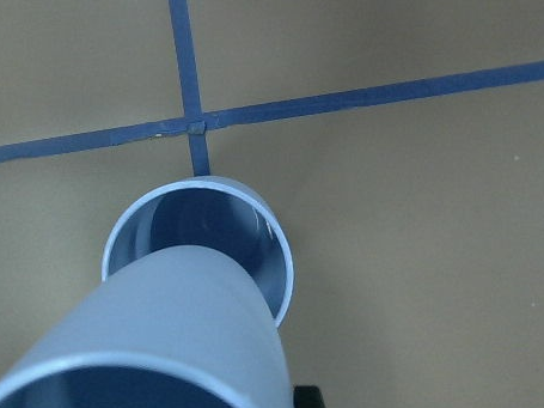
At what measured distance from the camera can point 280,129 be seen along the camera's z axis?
1.040ft

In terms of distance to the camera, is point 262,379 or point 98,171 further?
point 98,171

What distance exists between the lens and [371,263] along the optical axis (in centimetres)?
32.9

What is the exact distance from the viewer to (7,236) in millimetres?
329

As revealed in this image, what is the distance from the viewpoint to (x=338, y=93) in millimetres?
314

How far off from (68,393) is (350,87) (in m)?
0.218

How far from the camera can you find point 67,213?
1.070 feet

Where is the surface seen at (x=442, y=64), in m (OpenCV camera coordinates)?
(0.093, -0.076, 0.311)

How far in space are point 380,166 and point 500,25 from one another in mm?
97

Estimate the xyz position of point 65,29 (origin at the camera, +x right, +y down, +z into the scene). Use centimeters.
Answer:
(-11.6, -9.8, 31.0)

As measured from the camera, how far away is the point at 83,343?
12.2 cm

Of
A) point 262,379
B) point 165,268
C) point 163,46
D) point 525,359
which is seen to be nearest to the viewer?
point 262,379

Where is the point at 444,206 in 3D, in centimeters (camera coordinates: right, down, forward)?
(9.8, 0.1, 32.3)

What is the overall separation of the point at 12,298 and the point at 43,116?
0.114 metres

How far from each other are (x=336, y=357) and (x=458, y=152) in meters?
0.139

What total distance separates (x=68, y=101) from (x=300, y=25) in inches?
5.42

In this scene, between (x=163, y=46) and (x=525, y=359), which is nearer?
(x=163, y=46)

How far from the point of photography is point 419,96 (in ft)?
1.029

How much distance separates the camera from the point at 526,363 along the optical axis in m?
0.337

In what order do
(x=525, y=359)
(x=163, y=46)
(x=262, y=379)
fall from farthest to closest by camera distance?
(x=525, y=359) → (x=163, y=46) → (x=262, y=379)

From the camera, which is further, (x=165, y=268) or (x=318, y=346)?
(x=318, y=346)

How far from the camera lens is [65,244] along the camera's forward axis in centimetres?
32.9
